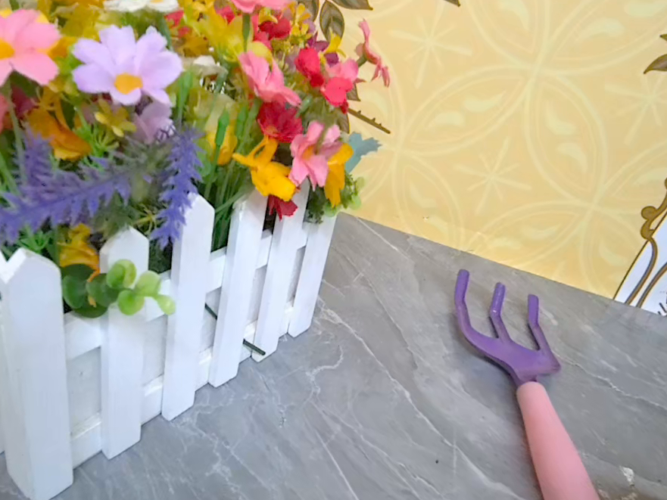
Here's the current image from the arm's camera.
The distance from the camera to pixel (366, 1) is 48 cm.
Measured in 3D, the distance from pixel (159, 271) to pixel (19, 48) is 10 cm.
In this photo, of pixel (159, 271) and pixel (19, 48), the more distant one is pixel (159, 271).
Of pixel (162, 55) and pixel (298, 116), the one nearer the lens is pixel (162, 55).
